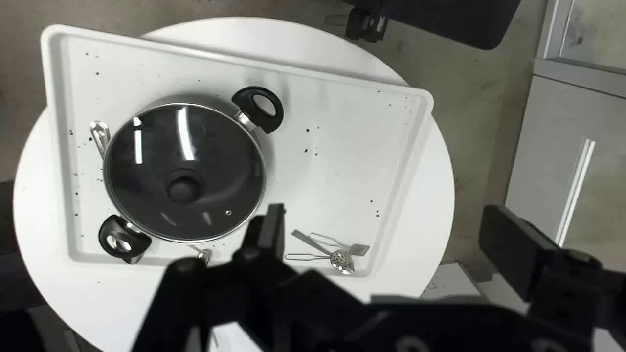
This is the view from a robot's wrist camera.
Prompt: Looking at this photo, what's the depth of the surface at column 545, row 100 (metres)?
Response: approx. 1.395 m

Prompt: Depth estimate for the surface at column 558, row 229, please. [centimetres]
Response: approx. 138.7 cm

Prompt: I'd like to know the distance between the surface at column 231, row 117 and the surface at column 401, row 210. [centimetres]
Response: approx. 41.7 cm

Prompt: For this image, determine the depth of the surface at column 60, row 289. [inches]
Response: approx. 30.0 in

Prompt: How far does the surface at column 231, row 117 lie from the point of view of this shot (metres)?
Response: approx. 0.554 m

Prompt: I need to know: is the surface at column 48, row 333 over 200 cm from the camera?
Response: no

